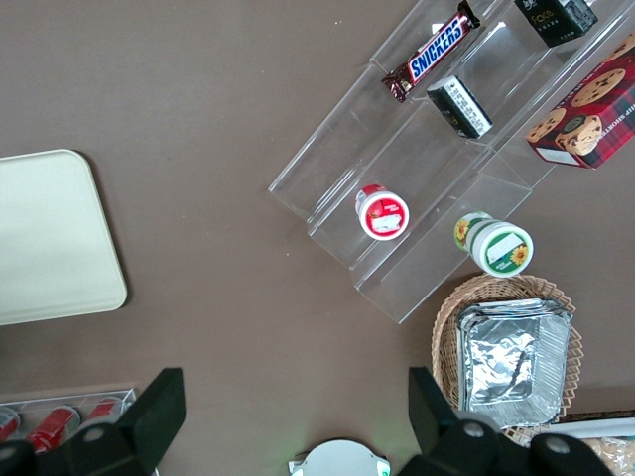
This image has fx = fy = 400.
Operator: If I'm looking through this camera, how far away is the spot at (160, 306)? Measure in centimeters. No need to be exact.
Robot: The camera is 63 cm from the spot at (160, 306).
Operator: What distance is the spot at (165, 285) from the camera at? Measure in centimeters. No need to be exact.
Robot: 62 cm, roughly.
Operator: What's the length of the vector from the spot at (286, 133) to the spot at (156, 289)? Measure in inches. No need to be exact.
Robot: Around 13 in, point to point.
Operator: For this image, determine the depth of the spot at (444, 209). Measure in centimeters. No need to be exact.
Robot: Around 56 cm.
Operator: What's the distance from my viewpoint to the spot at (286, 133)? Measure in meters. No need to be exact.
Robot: Maybe 0.56 m.
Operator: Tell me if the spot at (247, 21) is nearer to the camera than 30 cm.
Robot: no
